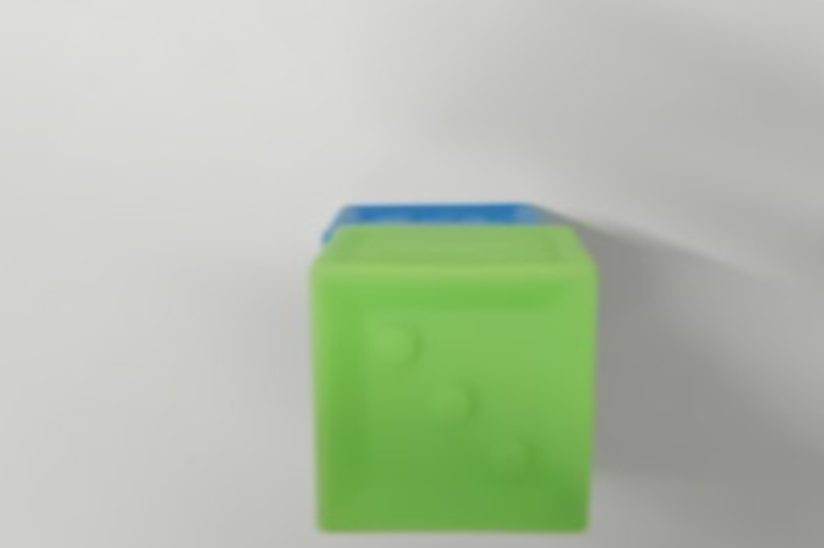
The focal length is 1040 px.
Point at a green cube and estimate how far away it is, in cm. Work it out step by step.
Location: (452, 332)
Endpoints: (316, 378), (594, 378)
Apparent size = 594 - 316 = 278 px
Real size: about 5.2 cm
Depth = focal length * real size / apparent size = 1040 * 5.2 / 278 = 19.5 cm
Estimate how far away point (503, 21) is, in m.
0.27
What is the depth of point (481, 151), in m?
0.28
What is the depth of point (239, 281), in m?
0.29
